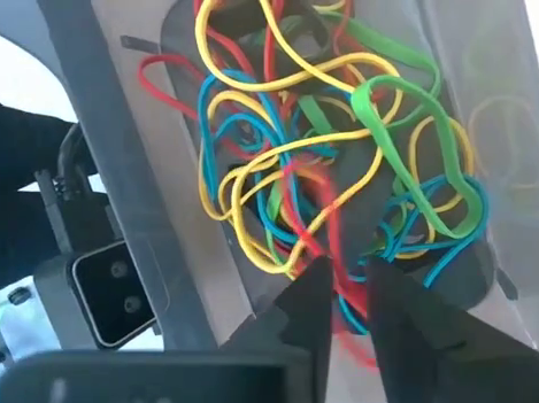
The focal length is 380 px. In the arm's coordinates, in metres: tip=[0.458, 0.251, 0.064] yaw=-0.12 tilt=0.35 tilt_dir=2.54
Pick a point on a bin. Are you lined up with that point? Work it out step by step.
Bin: at (200, 279)
Spot straight below the gripper: (364, 241)
Offset right in the picture ≈ -0.095 m
Offset up in the picture ≈ -0.041 m
Picture right, in the arm's axes = (cos(yaw), sin(yaw)) = (cos(-0.12), sin(-0.12)) = (0.993, -0.120)
Picture up, in the arm's axes = (-sin(yaw), cos(yaw)) = (0.120, 0.993)
Move = offset right × picture right + offset up × picture up = -0.095 × (0.993, -0.120) + (-0.041) × (0.120, 0.993) = (-0.099, -0.029) m
New position = tip + move = (0.458, 0.251) + (-0.099, -0.029) = (0.359, 0.222) m
Distance to move = √((-0.099)² + (-0.029)²) = 0.103 m
Lined up (within 0.02 m)? 0.103 ≥ 0.02, so no
